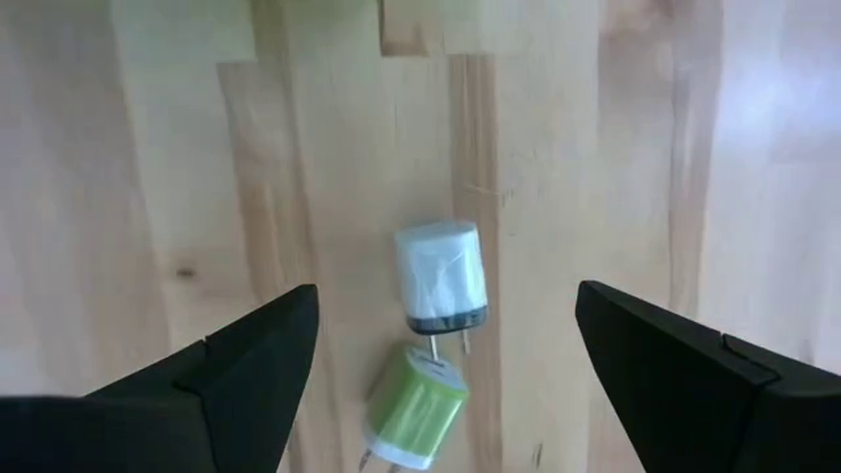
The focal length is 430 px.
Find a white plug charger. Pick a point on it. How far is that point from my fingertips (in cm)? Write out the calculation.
Where the fingertips would meet: at (459, 307), depth ≈ 10.9 cm
White plug charger: at (442, 277), depth ≈ 14.7 cm
Forward = object depth − fingertip depth = 14.7 − 10.9 = 3.8 cm
Right of the fingertips ≈ -0.2 cm
Down from the fingertips ≈ -0.4 cm
Distance = √(forward² + right² + down²) = √(3.8² + (-0.2)² + (-0.4)²) = 3.8 cm
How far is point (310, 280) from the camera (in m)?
0.17
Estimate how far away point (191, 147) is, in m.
0.15
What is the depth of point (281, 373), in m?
0.08
